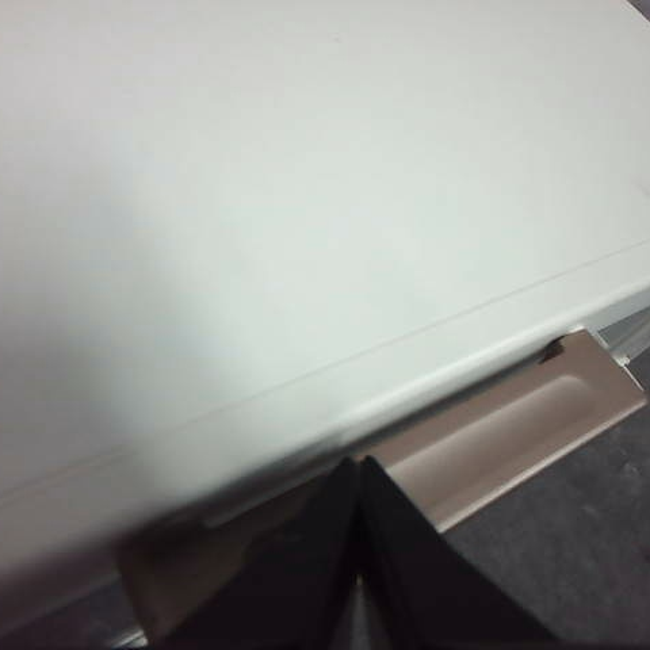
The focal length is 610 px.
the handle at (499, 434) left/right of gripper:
Right
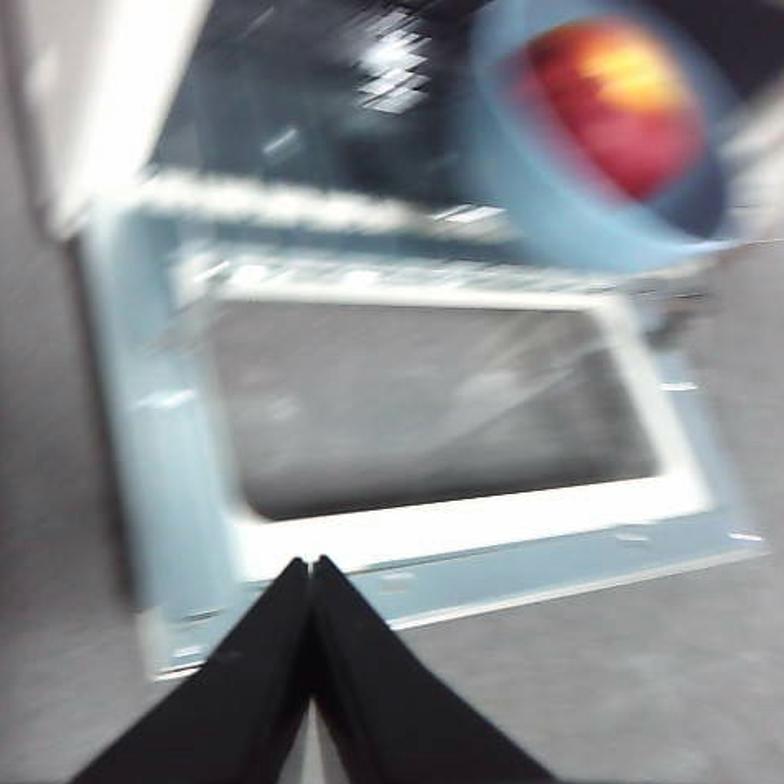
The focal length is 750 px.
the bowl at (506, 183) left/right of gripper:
Right
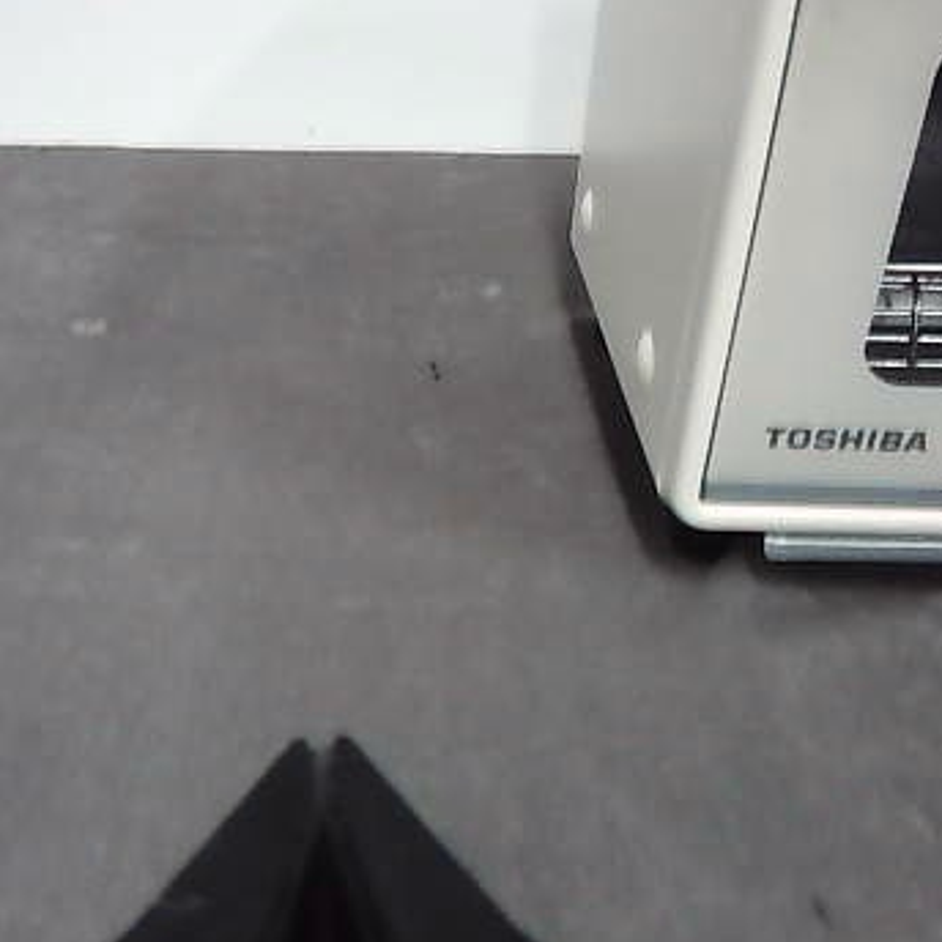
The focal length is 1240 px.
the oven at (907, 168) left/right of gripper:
Right
